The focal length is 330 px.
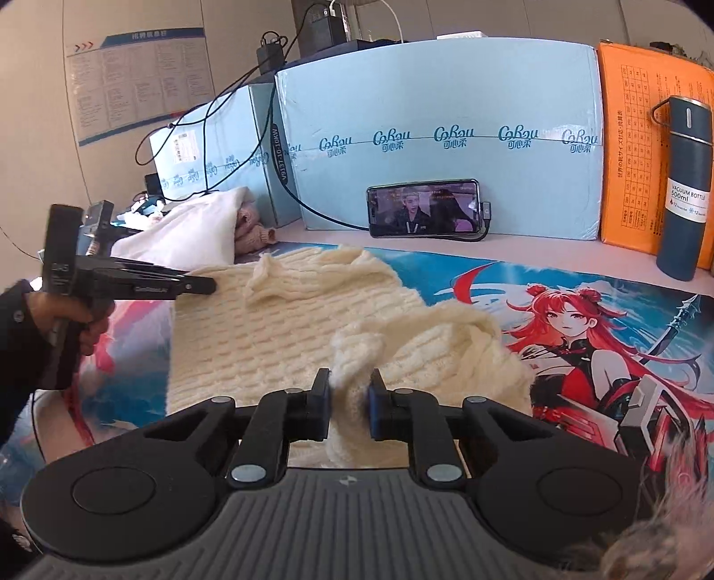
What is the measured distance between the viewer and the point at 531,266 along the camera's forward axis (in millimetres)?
338

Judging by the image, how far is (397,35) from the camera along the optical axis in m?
3.182

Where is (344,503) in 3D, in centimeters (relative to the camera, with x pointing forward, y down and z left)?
(4.9, 3.5, 0.0)

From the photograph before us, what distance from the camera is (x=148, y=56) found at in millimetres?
1620

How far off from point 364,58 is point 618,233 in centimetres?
43.2

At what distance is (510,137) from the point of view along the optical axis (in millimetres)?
359

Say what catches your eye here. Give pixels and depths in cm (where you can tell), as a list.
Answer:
- printed desk mat (512, 285): 30.9 cm
- blue boxes (437, 147): 40.7 cm
- cream knit sweater (250, 338)
- phone (424, 207): 44.3 cm
- bottle (685, 191)

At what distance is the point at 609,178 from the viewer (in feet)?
1.052

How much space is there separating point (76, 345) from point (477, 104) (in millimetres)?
533

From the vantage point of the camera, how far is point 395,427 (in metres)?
0.088

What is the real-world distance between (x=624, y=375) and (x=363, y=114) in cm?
43.9

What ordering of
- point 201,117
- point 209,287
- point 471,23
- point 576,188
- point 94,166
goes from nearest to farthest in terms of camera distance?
point 209,287
point 576,188
point 201,117
point 94,166
point 471,23

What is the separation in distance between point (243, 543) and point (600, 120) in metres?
0.503

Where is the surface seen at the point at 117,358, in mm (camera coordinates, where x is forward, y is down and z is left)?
(298, 68, 250)

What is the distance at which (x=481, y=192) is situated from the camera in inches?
16.26

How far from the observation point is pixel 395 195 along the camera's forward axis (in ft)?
1.499

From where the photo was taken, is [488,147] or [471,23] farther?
[471,23]

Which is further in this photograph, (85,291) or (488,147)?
(488,147)
